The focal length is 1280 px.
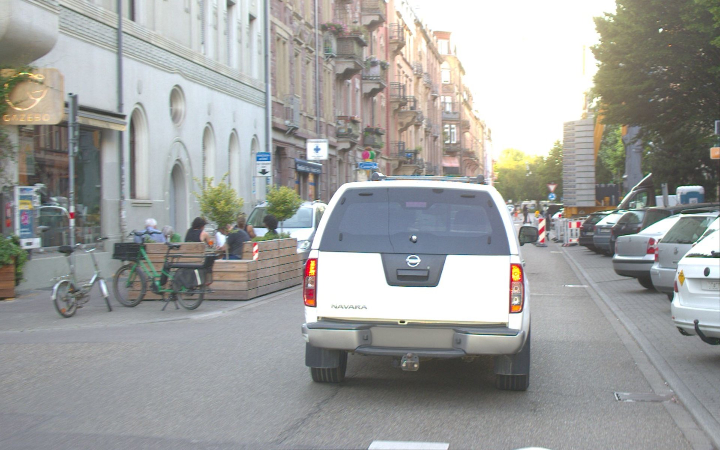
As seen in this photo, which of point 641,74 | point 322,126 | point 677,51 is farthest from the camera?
point 322,126

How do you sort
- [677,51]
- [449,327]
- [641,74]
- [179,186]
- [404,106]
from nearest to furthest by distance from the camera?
[449,327] → [179,186] → [677,51] → [641,74] → [404,106]

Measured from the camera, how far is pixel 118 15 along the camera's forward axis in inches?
1028

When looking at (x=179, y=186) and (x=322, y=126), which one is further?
(x=322, y=126)

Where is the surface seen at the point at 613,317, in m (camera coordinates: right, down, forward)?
(3.57, 1.34, 17.90)

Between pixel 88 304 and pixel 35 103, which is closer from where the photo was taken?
pixel 88 304

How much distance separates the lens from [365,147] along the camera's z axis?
59.2 meters

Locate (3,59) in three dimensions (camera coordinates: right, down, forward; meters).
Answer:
(-5.55, -2.50, 20.10)

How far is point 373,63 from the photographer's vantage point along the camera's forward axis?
2315 inches

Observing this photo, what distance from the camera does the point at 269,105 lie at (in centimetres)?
4078

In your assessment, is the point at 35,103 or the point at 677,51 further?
the point at 677,51

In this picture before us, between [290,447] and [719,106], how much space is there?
3417 cm

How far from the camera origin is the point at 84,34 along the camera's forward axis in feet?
79.5

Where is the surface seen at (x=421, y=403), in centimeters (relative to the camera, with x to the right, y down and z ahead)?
(50, 142, 1005)

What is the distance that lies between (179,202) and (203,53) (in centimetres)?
432

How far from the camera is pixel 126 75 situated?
2671 cm

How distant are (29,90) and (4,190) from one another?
5.45 feet

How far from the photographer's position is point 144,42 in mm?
27979

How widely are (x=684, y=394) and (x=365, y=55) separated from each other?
154 feet

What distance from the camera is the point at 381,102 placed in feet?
227

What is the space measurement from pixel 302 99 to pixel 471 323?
35774 mm

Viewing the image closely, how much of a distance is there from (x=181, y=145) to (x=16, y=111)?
10.8 metres

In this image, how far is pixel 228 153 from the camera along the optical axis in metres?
35.4
